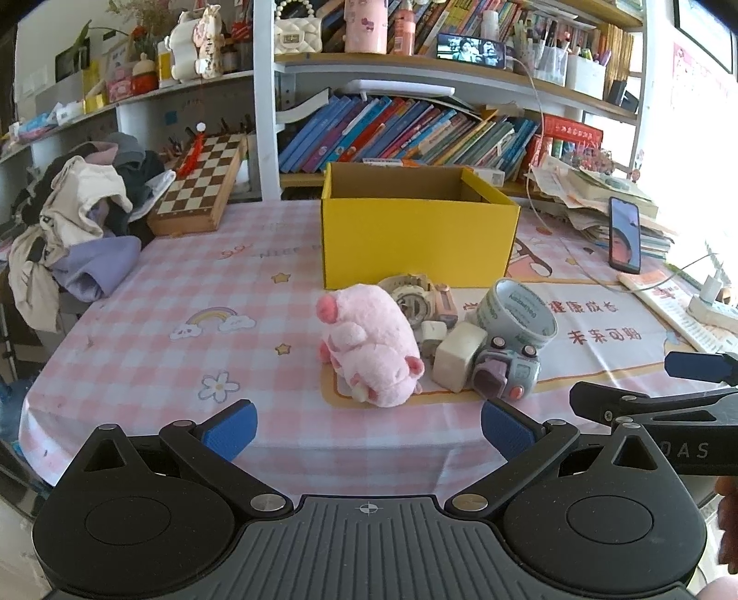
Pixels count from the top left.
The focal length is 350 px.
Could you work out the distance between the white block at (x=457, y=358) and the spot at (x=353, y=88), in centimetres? From the white block at (x=457, y=358) to the spot at (x=353, y=88) it is 59.2 centimetres.
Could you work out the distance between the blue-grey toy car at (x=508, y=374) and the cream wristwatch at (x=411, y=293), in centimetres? From the blue-grey toy car at (x=508, y=374) to the cream wristwatch at (x=411, y=293) it is 12.7 centimetres.
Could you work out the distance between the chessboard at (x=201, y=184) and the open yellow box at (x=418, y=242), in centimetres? From the chessboard at (x=201, y=184) to the open yellow box at (x=418, y=242) it is 46.1 centimetres.
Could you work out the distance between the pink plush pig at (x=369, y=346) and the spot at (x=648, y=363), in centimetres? From the pink plush pig at (x=369, y=346) to the spot at (x=648, y=363) it is 35.8 centimetres.
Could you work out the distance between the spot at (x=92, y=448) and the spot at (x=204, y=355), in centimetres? From the spot at (x=92, y=448) to the spot at (x=204, y=355) it is 27.5 centimetres.
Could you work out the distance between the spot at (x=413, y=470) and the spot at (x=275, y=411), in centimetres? From the spot at (x=413, y=470) to the spot at (x=275, y=411) it is 12.7 centimetres.
